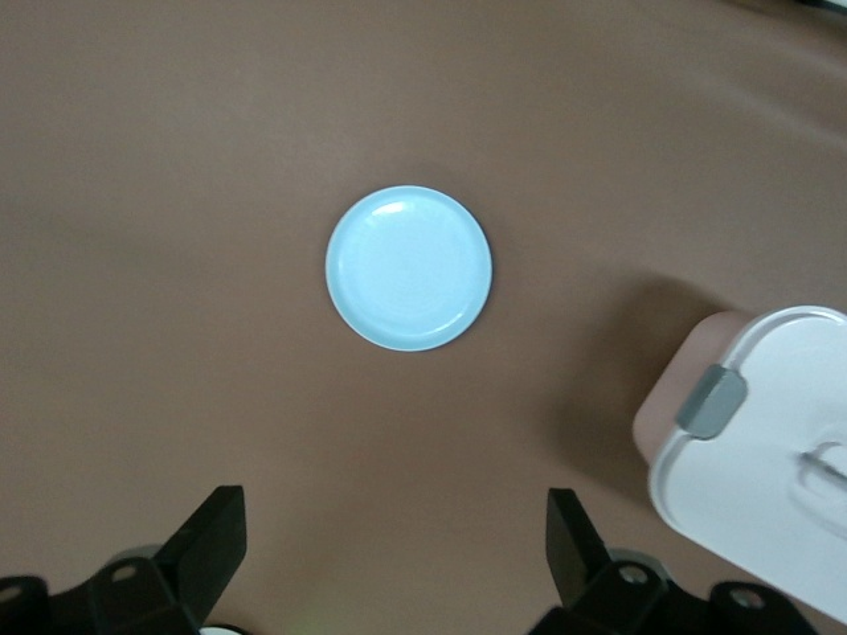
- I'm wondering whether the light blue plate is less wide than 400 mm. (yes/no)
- Yes.
